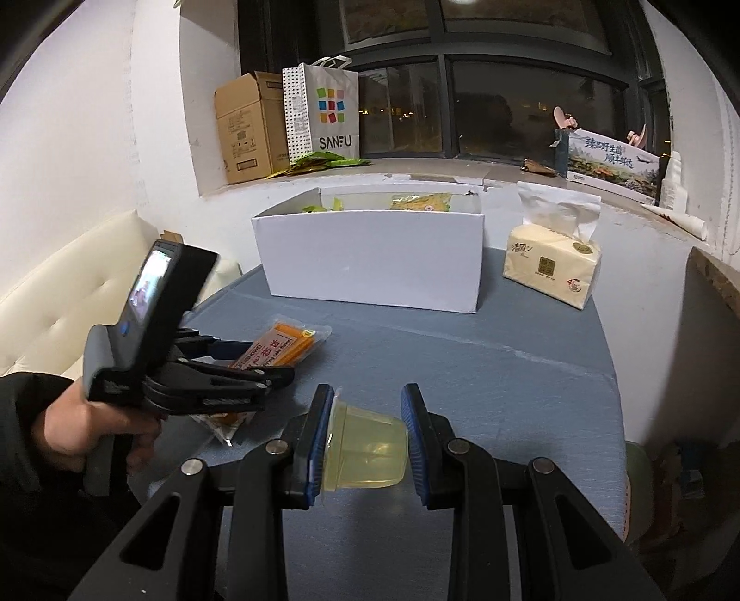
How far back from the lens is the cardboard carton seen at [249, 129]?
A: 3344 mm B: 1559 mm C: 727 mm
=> C
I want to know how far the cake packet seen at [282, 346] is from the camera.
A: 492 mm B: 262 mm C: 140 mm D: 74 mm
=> B
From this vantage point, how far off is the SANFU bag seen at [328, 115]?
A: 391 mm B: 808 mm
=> B
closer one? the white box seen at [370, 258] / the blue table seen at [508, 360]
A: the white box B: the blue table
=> B
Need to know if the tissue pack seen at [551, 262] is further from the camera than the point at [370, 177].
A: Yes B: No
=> B
